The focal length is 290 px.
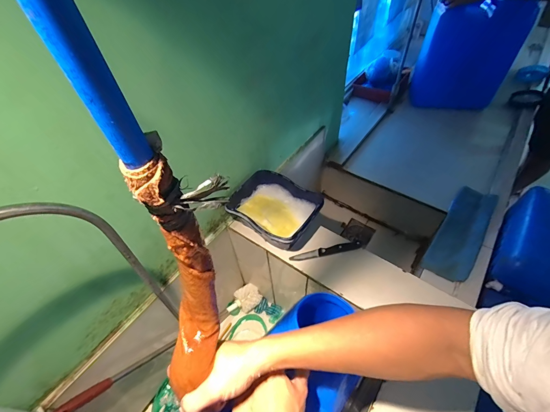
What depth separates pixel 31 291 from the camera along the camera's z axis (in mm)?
426

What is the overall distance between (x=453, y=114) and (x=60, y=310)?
1.710 m

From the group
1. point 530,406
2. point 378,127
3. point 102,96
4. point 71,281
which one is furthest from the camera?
point 378,127

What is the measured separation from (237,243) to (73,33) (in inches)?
30.87

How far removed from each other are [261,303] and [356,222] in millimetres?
522

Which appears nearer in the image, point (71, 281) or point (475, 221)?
point (71, 281)

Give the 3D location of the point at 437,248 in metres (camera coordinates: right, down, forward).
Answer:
(0.481, 0.127, 0.862)

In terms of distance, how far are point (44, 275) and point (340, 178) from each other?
3.173 ft

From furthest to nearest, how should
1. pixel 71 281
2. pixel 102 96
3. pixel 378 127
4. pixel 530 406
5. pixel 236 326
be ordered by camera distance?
pixel 378 127 > pixel 236 326 > pixel 71 281 > pixel 530 406 > pixel 102 96

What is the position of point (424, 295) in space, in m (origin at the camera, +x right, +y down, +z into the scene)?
(0.314, 0.187, 0.612)

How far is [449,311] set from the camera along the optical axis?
1.067ft

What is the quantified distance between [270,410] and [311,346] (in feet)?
0.307

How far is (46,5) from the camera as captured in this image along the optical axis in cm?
12.0

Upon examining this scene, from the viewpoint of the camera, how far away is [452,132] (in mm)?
1521

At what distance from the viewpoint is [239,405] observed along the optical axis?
0.373 m

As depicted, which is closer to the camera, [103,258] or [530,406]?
[530,406]

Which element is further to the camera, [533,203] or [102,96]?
[533,203]

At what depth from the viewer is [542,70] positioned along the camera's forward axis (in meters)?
1.454

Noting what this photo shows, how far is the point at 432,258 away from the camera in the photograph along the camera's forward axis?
84.5 centimetres

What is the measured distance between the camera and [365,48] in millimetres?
1443

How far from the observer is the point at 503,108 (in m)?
1.402

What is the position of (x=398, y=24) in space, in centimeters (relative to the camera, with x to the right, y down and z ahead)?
(74.1, -108.9, 175.1)

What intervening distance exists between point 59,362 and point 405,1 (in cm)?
210.7
